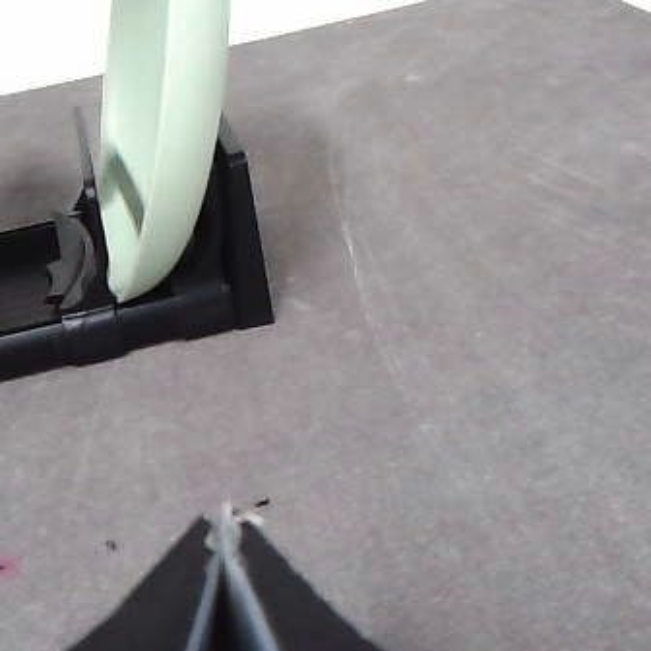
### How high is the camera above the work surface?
~212 mm.

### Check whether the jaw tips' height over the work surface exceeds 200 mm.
No.

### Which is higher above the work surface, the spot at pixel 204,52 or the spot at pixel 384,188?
The spot at pixel 204,52.

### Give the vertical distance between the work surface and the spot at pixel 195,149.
~97 mm.

